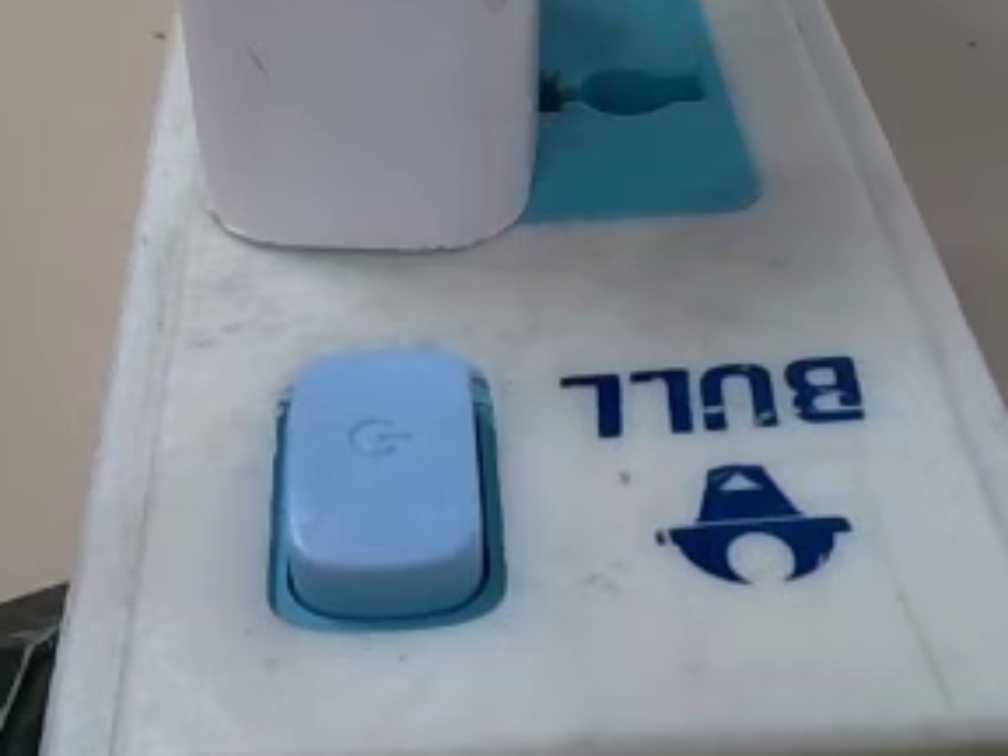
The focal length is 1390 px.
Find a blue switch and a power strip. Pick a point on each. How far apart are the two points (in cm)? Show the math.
Blue switch: at (379, 481), depth ~ 7.5 cm
Power strip: at (771, 673), depth ~ 7.0 cm
Gap in the image plane ~ 2.2 cm
Depth gap = 7.5 - 7.0 = 0.5 cm
Straight-line distance = sqrt(gap in the image plane**2 + depth gap**2) = sqrt(2.2**2 + 0.5**2) = 2.3 cm
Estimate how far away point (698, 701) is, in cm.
6.9
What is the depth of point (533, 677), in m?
0.070
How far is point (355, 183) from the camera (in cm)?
9.1
